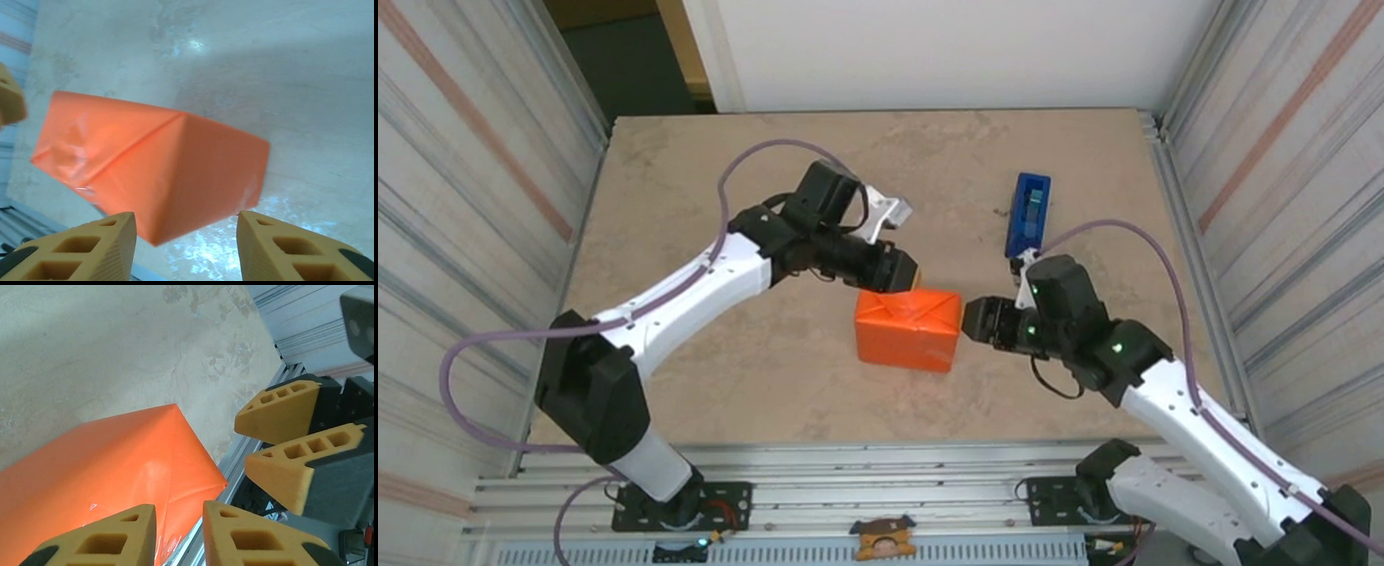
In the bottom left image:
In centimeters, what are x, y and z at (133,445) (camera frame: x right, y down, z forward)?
(-2.8, 1.1, 13.8)

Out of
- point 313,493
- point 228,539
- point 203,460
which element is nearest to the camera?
point 228,539

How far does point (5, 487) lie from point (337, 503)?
196mm

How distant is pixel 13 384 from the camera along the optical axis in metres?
0.233

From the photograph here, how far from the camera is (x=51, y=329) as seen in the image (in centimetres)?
26.0

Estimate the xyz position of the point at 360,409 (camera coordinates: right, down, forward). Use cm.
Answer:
(11.1, -1.1, 17.4)

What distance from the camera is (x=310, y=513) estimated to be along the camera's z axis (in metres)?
0.152

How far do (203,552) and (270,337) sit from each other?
433mm

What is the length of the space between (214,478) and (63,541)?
0.394ft

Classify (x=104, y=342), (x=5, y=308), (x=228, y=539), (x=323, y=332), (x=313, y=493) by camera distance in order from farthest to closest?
(x=323, y=332), (x=104, y=342), (x=5, y=308), (x=313, y=493), (x=228, y=539)

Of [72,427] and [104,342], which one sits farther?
[104,342]

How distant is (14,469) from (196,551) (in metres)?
0.257

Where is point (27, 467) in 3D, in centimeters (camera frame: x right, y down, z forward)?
(-11.4, 3.0, 18.6)

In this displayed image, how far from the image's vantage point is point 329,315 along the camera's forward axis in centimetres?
54.8

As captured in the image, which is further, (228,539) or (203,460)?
(203,460)

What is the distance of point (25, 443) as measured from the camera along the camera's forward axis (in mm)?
236

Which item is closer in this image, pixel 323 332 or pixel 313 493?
pixel 313 493

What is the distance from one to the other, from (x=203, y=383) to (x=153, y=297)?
0.467 ft

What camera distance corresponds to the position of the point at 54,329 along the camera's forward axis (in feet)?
0.860

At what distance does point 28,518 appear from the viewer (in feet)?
0.371

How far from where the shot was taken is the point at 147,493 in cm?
13.7

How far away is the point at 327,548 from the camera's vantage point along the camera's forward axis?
0.063m

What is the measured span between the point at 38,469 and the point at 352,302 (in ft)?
0.706
